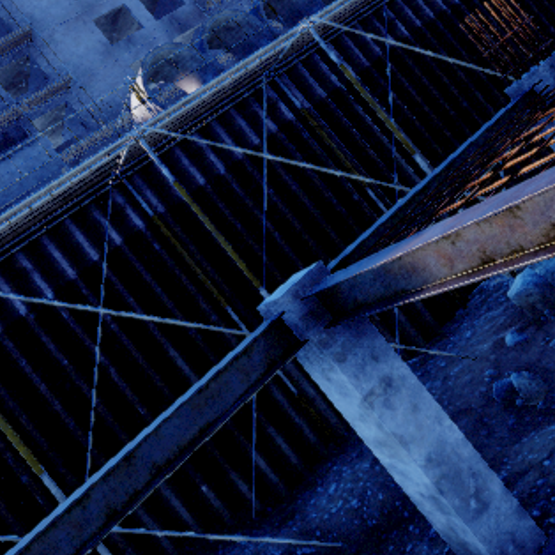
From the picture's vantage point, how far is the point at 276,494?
31.7 feet

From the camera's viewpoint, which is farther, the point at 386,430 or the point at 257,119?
the point at 257,119

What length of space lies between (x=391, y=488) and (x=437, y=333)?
438 cm

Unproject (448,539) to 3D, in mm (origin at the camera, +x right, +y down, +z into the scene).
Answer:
(1685, 2699, 6240)

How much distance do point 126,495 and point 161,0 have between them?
44822mm

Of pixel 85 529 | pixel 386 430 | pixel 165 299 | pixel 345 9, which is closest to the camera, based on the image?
pixel 85 529

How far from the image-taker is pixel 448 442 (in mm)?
5903

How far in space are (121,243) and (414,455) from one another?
19.5 ft

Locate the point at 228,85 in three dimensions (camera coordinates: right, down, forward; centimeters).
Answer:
(-95, -352, 1030)

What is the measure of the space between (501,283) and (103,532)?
9606 mm

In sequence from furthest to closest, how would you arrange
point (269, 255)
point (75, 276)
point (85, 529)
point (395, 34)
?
point (395, 34), point (269, 255), point (75, 276), point (85, 529)

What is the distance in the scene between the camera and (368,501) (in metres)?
8.24

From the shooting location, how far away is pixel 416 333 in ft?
38.1

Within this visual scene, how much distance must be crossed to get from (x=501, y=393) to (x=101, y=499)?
20.3 feet

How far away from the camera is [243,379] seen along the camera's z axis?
5440mm

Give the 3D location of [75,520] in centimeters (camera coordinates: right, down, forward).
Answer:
(-170, 202, 450)

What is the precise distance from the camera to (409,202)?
6.82 metres

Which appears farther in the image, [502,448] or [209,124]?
[209,124]

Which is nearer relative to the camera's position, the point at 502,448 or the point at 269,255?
the point at 502,448

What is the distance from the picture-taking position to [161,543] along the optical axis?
28.3 feet

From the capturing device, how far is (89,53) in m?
36.0

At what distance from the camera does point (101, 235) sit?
9.46 metres

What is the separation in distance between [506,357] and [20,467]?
7.58m
